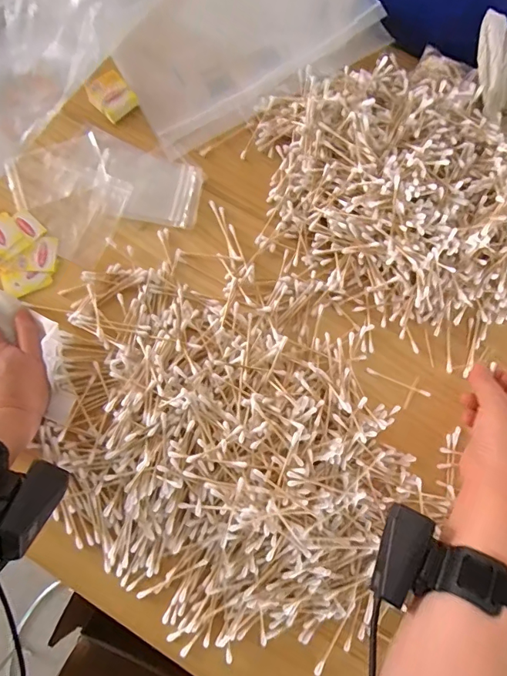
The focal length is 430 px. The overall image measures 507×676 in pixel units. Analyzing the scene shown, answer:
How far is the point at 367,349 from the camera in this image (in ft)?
1.545

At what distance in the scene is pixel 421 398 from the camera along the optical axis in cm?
46.5

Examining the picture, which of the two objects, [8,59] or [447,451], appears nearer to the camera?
[447,451]

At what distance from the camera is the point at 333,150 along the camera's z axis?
46.2 centimetres

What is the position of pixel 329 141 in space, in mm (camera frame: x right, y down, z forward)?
(81, -209, 461)

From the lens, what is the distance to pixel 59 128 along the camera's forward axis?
500 mm

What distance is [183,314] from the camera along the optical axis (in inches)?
17.80

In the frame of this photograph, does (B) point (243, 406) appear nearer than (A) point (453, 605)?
No

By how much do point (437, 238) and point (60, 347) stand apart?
0.390m

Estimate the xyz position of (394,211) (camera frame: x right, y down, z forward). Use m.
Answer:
(0.140, -0.125, 0.429)

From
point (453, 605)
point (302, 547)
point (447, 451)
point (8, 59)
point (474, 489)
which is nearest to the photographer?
point (453, 605)

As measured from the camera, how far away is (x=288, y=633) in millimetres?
412

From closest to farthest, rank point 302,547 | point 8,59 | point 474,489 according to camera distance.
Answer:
point 474,489
point 302,547
point 8,59

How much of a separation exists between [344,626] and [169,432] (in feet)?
0.807

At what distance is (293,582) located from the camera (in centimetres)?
40.7

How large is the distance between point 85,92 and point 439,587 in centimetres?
59.9

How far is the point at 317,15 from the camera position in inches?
20.85

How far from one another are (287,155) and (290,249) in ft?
0.346

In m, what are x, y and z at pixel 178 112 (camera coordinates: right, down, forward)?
(-0.087, -0.261, 0.504)

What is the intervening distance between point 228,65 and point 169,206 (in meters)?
0.201

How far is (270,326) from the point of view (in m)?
0.453

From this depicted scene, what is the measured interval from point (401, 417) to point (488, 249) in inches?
7.74

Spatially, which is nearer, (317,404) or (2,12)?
(317,404)
